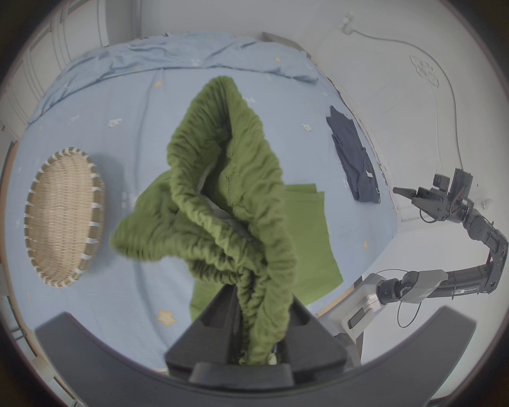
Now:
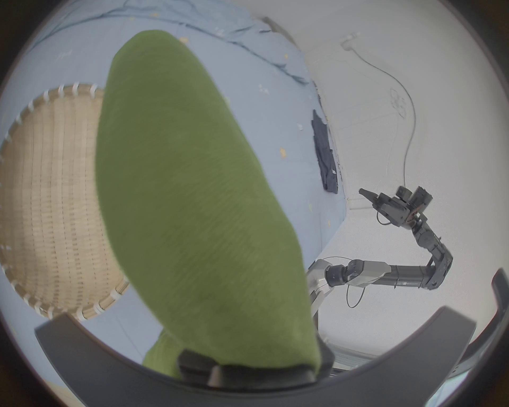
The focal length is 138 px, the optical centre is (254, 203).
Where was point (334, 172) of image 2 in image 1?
[370, 174]
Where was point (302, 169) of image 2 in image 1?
[310, 177]
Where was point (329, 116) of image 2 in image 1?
[355, 110]
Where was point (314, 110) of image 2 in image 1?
[332, 107]
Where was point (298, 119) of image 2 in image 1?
[304, 118]
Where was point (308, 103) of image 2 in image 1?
[323, 100]
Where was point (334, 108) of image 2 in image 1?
[358, 99]
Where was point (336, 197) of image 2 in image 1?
[378, 208]
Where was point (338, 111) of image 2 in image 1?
[364, 101]
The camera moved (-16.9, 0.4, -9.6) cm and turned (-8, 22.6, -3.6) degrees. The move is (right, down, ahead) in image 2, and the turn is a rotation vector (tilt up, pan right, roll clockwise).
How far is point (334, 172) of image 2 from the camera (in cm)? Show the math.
Match in image 1: (370, 174)
Lens distortion: too large to triangulate
Depth by eye: about 72.7 cm
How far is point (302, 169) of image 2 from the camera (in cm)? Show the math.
Match in image 1: (310, 177)
Lens distortion: small
Without the rotation = (310, 177) rotated by (8, -22.6, 3.6) degrees = (256, 161)
Disparity in x = 256 - 302 = -46 px
Pixels from centre = 256 - 254 = 2 px
Depth = (focal length * move right - pixels from centre * move ahead) / disparity = (138 * (-16.9) - 2 * (-9.6)) / (-46) = (-2332.2 - (-19.2)) / (-46) = -2313 / (-46) = 50.3 cm
